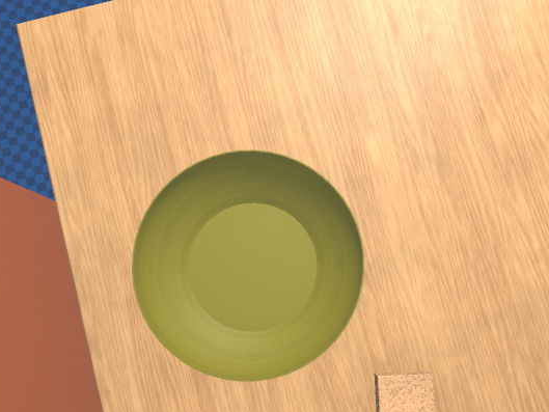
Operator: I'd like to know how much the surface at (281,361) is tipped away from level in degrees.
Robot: approximately 52°
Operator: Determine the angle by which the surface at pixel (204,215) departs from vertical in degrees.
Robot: approximately 55°
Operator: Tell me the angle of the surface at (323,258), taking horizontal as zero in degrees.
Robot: approximately 37°
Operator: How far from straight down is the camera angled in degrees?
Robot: approximately 11°
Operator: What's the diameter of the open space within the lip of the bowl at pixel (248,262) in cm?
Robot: approximately 19 cm
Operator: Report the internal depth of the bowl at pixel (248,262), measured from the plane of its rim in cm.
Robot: approximately 4 cm
